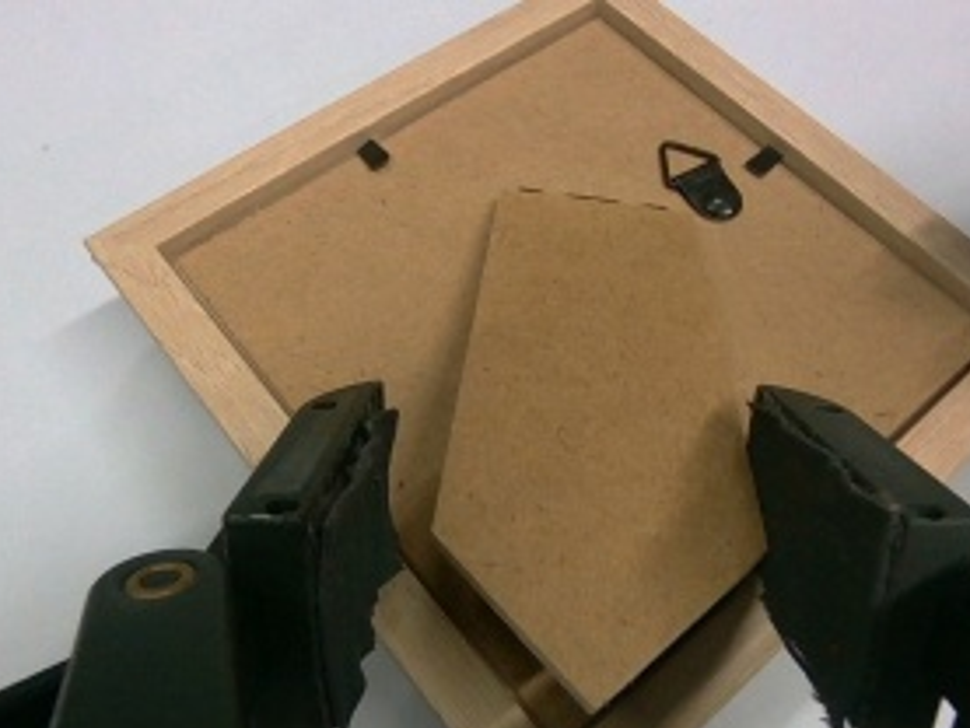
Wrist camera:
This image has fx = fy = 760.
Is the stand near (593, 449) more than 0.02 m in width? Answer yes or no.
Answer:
yes
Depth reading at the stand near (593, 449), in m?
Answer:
about 0.095 m
